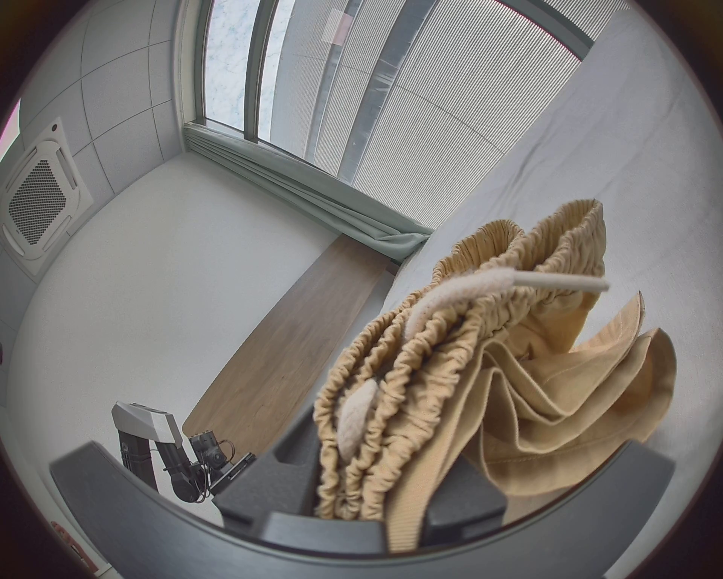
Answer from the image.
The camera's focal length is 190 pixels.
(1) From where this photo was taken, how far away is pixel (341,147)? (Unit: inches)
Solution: 40.0
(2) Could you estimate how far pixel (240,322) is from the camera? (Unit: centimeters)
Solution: 90.1
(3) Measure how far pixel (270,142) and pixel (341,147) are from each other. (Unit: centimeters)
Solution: 67.4
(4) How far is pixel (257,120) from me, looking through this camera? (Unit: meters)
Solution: 1.113
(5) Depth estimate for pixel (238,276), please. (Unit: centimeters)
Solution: 100.6
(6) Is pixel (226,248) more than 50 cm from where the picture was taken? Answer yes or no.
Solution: yes
